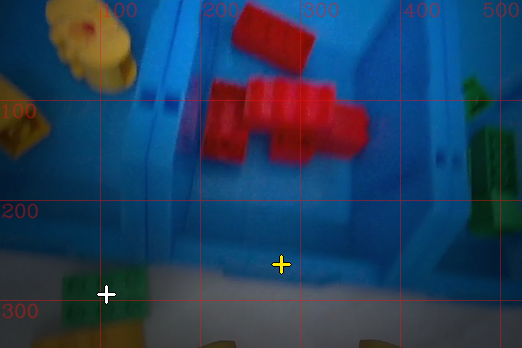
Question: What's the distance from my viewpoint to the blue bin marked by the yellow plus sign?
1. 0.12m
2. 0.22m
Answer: 2. 0.22m

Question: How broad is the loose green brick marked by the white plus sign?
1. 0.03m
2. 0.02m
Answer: 1. 0.03m

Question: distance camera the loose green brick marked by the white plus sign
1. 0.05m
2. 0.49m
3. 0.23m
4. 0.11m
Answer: 3. 0.23m

